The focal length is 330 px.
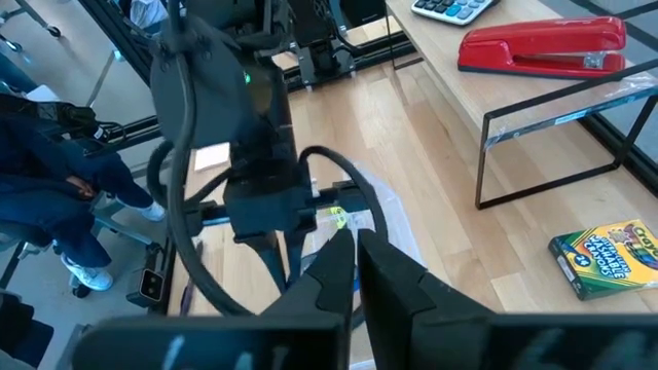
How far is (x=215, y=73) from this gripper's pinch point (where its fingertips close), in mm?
146

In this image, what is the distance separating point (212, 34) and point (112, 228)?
186.1 cm

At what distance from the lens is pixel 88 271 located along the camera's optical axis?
5.133 ft

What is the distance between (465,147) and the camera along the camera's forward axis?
1.852 feet

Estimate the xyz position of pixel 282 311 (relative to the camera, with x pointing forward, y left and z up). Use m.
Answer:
(0.057, 0.007, -0.022)

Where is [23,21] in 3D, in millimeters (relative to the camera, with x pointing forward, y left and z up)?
(3522, 3200, 1739)

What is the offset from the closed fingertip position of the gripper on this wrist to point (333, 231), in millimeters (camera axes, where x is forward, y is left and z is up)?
(423, -5, -57)

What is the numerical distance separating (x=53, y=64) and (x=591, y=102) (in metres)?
4.138

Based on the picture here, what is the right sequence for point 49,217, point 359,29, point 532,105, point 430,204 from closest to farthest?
point 532,105 → point 430,204 → point 359,29 → point 49,217

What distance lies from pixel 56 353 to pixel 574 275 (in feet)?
6.548

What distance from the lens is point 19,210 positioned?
1268 mm

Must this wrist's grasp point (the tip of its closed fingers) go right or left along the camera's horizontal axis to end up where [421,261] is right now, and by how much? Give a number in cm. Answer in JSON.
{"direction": "right", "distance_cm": 12.6}

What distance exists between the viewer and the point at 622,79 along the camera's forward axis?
0.356m

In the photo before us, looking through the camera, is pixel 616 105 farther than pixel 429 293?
Yes

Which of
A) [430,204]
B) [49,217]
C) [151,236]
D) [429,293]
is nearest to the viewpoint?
[429,293]

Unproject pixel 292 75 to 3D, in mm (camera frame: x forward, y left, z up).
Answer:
(801, 75, 261)

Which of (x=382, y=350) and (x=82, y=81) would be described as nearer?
(x=382, y=350)

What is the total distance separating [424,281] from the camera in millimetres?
66

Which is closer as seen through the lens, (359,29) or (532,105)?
(532,105)

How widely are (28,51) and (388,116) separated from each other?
4164mm

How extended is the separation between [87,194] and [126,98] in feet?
5.209

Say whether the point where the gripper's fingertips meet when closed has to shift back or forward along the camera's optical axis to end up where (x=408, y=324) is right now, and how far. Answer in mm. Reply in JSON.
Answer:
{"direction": "back", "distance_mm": 55}

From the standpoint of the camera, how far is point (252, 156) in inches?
10.58

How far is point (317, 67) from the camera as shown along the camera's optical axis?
0.762 m

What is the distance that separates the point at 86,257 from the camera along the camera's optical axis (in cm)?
146.4

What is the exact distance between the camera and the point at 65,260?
5.063ft

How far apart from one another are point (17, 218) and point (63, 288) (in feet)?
2.057
